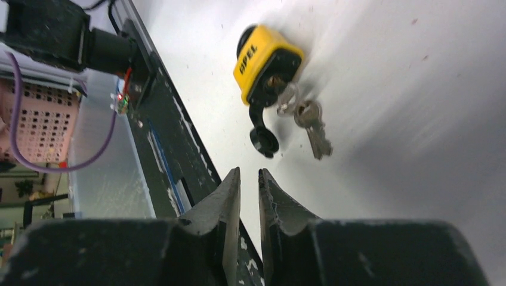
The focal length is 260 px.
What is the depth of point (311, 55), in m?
0.17
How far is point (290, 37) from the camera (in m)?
0.19
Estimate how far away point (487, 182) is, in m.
0.10
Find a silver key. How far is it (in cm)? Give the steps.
Pixel: (308, 110)
Edge pixels: (303, 101), (321, 159)
Span in pixels = sqrt((321 - 303)^2 + (159 - 101)^2) = 61 px
Physical span ≈ 4.0 cm
Depth = focal length * physical span / span in pixels = 260 * 4.0 / 61 = 17.0 cm
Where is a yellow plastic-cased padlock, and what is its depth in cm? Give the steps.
Pixel: (269, 58)
Edge pixels: (242, 99), (280, 35)
Span in pixels = sqrt((280 - 242)^2 + (99 - 35)^2) = 74 px
Physical span ≈ 4.9 cm
Depth = focal length * physical span / span in pixels = 260 * 4.9 / 74 = 17.2 cm
